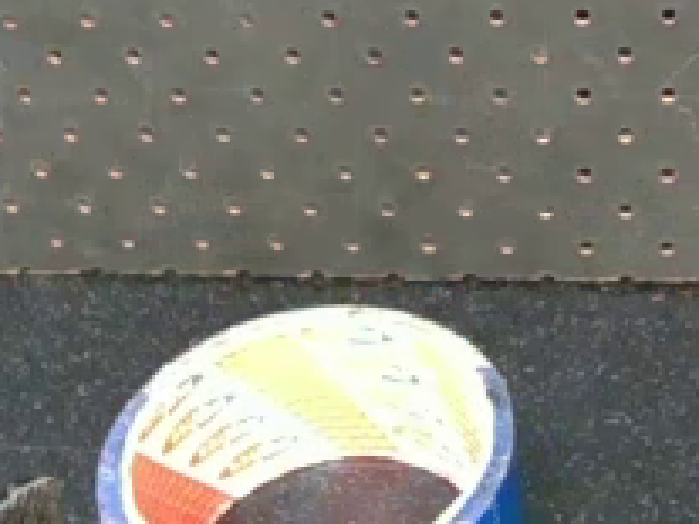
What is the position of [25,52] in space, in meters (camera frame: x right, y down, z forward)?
(-0.102, -0.068, 0.378)

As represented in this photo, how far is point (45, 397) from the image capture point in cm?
36.3

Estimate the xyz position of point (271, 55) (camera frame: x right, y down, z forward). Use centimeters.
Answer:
(-2.3, -6.5, 35.5)

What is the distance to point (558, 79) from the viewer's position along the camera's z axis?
13.11 inches

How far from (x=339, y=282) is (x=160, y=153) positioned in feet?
0.238

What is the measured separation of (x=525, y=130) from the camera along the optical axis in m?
0.344

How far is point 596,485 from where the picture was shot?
29.4 centimetres

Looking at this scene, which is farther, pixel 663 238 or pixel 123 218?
pixel 123 218

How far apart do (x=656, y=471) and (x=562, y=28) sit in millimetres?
132

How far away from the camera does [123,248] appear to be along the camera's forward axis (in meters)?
0.404

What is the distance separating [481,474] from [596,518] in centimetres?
6.3

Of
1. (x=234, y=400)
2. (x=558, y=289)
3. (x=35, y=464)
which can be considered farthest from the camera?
(x=558, y=289)

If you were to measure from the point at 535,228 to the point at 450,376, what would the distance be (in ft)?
0.335

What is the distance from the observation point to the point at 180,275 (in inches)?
15.84

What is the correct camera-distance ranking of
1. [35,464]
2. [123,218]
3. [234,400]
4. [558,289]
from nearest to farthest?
1. [234,400]
2. [35,464]
3. [558,289]
4. [123,218]

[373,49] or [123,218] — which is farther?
[123,218]

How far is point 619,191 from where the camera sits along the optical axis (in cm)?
34.4

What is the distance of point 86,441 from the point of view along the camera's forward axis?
34.4cm

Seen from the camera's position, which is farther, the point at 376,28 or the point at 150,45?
the point at 150,45

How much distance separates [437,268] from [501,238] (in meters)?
0.025

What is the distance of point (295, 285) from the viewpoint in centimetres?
38.9

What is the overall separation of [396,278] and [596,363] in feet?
0.262

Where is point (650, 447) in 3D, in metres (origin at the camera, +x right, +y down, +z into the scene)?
(0.083, 0.051, 0.301)
